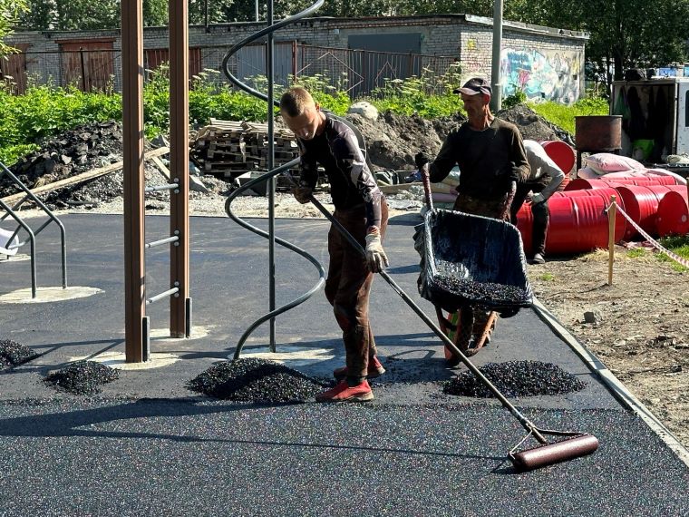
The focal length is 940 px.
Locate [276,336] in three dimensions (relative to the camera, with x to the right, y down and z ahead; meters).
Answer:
(-0.55, 0.63, 7.68)

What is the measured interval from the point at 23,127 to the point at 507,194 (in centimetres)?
1899

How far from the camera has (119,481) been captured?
4594 millimetres

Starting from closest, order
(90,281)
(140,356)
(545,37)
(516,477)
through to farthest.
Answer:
(516,477) < (140,356) < (90,281) < (545,37)

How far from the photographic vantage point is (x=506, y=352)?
7113 mm

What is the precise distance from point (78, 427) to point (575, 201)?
320 inches

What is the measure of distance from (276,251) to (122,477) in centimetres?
767

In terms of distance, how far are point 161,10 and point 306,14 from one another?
2022 inches

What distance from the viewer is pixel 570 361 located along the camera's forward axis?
6859 mm

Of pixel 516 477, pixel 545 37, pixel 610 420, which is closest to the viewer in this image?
pixel 516 477

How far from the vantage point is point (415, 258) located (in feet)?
38.6

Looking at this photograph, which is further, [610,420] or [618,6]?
[618,6]

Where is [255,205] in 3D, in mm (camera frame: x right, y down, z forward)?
(-1675, -995, 17641)

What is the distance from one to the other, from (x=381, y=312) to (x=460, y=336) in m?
1.93

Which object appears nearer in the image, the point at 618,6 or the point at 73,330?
the point at 73,330

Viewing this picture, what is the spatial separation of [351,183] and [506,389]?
168cm

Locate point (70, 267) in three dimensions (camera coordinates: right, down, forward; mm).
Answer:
(-3251, 102, 11148)

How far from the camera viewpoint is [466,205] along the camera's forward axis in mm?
7039

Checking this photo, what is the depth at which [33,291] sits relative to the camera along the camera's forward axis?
9102mm

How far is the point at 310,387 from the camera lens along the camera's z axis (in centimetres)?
601

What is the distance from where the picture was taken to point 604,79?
46375 millimetres

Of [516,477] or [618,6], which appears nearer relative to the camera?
[516,477]

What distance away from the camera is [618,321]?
8.30 m
